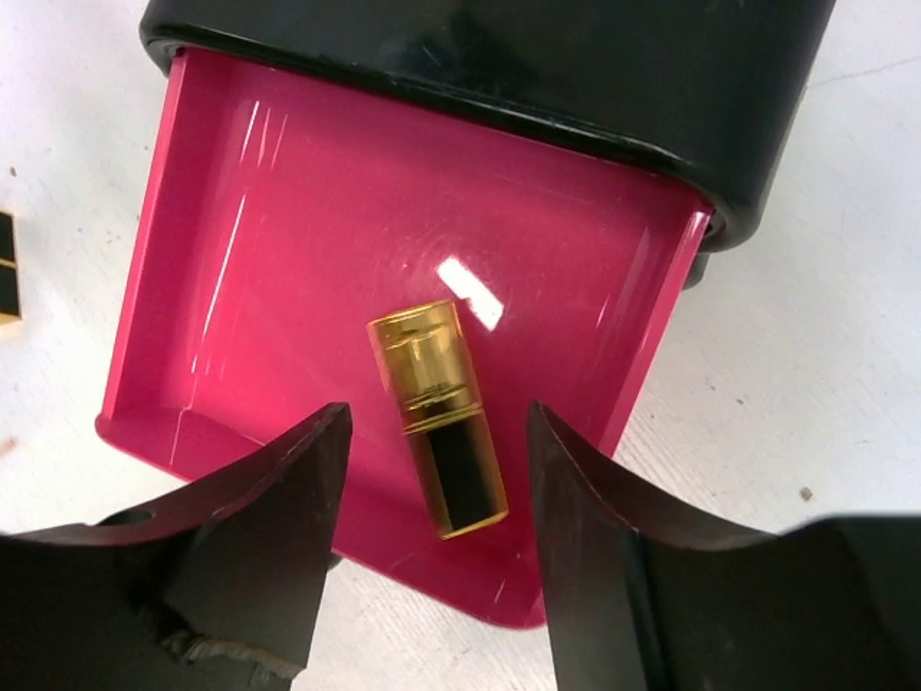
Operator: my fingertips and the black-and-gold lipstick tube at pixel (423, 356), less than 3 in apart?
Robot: Yes.
